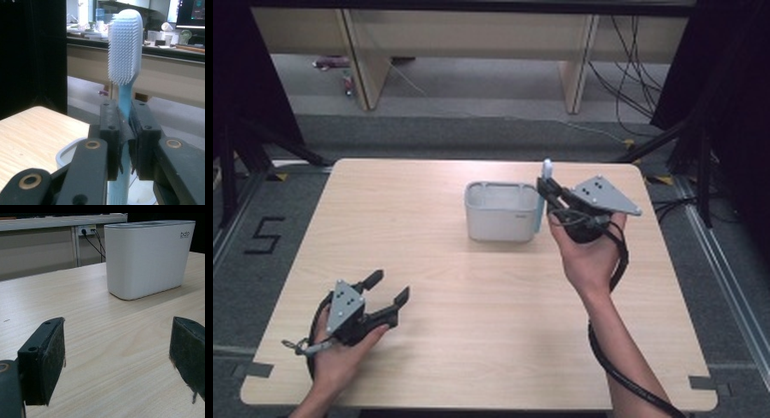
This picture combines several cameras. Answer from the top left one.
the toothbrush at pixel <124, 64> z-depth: 0.08 metres
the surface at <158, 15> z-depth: 3.13 metres
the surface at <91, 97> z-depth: 2.36 metres
